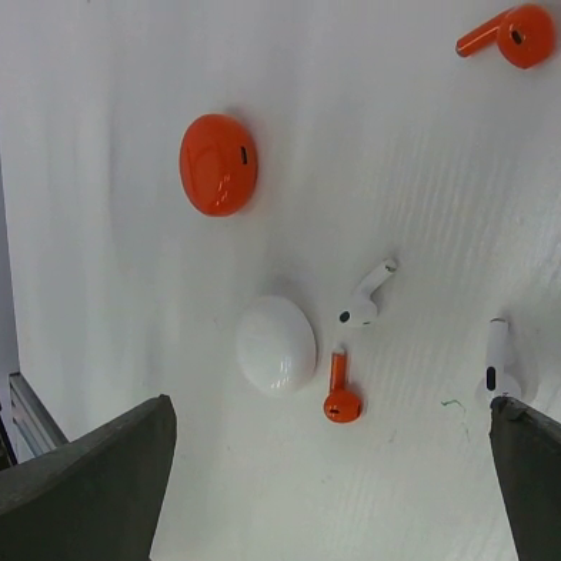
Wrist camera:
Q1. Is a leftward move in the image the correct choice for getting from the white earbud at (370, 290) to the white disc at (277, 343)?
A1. yes

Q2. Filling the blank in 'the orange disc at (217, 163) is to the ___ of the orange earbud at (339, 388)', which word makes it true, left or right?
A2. left

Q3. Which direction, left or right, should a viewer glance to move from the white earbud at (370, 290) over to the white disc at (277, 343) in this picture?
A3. left

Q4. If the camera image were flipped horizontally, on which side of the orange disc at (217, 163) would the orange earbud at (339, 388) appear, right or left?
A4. left

